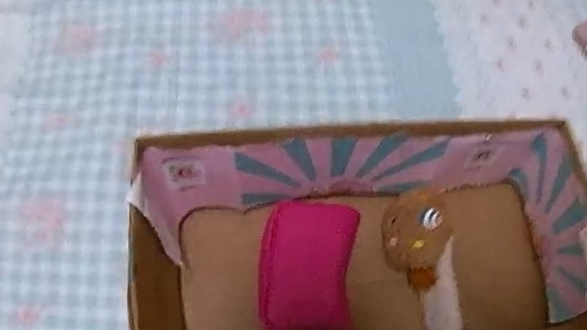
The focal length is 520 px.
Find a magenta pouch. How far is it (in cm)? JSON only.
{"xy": [307, 278], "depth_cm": 36.5}
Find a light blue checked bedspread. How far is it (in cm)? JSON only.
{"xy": [61, 61], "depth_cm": 47.1}
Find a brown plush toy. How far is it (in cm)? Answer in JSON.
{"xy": [417, 235], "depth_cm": 39.4}
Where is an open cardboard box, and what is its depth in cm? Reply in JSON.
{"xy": [157, 321], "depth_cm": 32.3}
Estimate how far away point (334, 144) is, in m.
0.362
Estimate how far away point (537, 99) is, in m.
0.496
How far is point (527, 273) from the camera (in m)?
0.421
